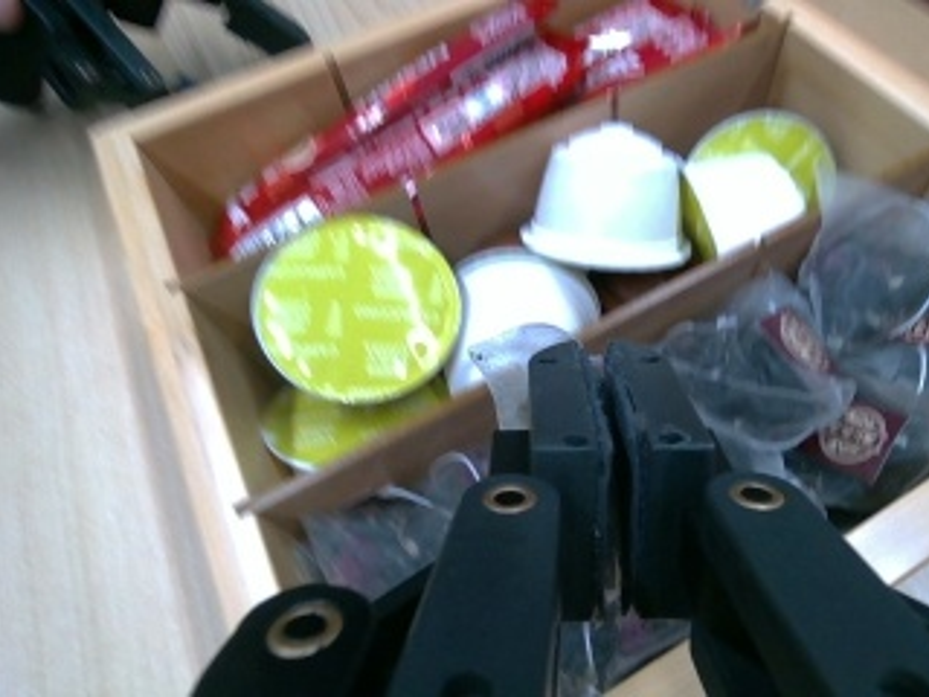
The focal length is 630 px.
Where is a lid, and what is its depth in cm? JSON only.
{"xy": [352, 303], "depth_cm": 16.6}
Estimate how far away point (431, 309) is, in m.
0.171
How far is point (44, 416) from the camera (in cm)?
23.5
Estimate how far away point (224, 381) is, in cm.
16.0
